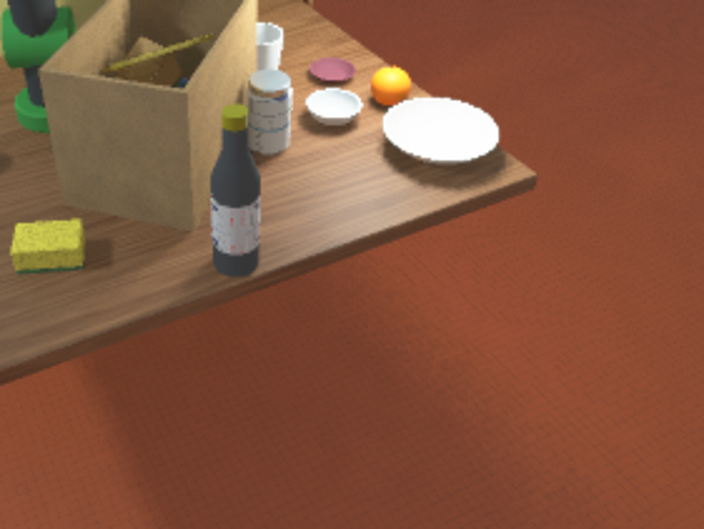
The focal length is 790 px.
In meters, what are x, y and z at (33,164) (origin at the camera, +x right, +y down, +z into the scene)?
(-0.482, -0.152, 1.127)

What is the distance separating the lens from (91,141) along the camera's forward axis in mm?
976

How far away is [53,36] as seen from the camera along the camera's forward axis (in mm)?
1093

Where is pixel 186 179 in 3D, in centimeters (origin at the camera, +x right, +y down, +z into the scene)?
(-21.2, -11.0, 98.9)

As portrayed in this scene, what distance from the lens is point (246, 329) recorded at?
1.927 metres

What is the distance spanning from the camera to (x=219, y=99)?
1.037m

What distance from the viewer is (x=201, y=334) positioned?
1.900 metres

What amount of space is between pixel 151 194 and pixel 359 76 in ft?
1.686

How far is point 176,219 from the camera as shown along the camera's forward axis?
104.1cm

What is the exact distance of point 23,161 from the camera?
112.9 cm

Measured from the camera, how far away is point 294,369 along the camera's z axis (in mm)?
1856

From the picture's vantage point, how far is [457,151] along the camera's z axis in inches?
48.39

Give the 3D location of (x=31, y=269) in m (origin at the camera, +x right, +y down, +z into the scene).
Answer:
(-0.410, 0.008, 0.960)
